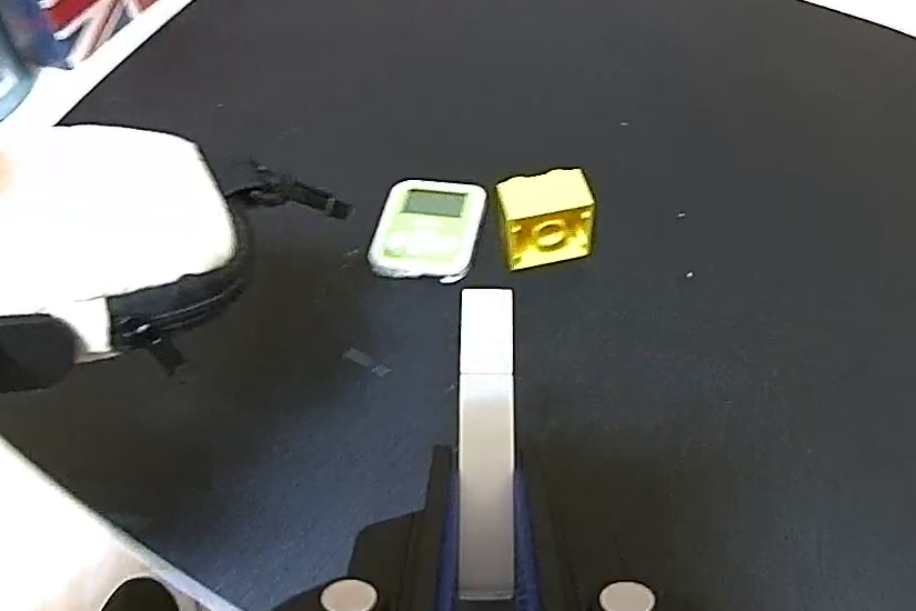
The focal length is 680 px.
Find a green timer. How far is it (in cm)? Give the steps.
Location: (424, 234)
Edges: (378, 225), (476, 235)
Size in pixels = √((476 - 378)² + (235 - 225)²) = 99 px
True size ≈ 4.2 cm
Distance = focal length · true size / size in pixels = 680 · 4.2 / 99 = 28.8 cm
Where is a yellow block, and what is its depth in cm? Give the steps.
Location: (547, 214)
Edges: (501, 226), (593, 209)
Size in pixels = √((593 - 501)² + (226 - 209)²) = 94 px
True size ≈ 3.6 cm
Distance = focal length · true size / size in pixels = 680 · 3.6 / 94 = 26.0 cm
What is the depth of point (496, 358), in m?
0.12
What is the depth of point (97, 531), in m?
0.22
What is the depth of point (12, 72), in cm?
37.4
